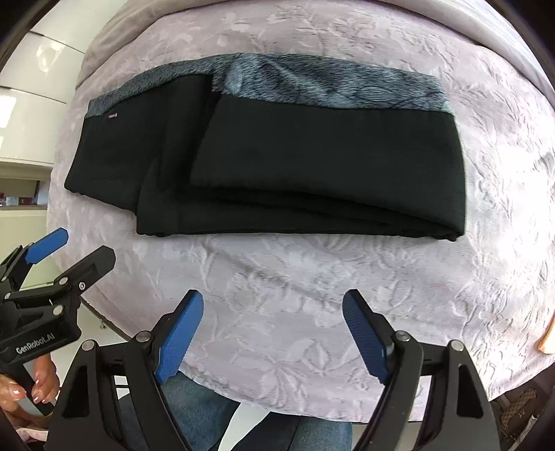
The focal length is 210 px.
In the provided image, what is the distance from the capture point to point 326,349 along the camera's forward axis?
6.74 inches

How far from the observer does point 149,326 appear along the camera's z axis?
217 millimetres

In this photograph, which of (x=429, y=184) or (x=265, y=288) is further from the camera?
(x=265, y=288)

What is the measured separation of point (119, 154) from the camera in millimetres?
215

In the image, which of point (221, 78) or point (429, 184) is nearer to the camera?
point (429, 184)

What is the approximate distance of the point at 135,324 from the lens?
224mm

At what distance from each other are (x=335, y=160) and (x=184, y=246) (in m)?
0.171

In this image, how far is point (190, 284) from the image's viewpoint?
0.207 m

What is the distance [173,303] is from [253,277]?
10.1 cm

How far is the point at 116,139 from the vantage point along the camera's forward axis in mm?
217

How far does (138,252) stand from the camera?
0.226 meters

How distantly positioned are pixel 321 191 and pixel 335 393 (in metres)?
0.188

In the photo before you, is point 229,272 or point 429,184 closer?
point 429,184

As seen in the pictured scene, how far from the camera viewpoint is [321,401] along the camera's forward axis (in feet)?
0.524

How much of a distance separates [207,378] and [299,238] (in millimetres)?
196

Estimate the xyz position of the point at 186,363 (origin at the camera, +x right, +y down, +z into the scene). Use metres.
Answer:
(-0.102, 0.153, 0.203)

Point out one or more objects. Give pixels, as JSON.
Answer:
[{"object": "grey patterned band", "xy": [333, 85]}]

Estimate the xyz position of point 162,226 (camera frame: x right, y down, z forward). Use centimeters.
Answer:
(-11.2, -0.7, 19.6)
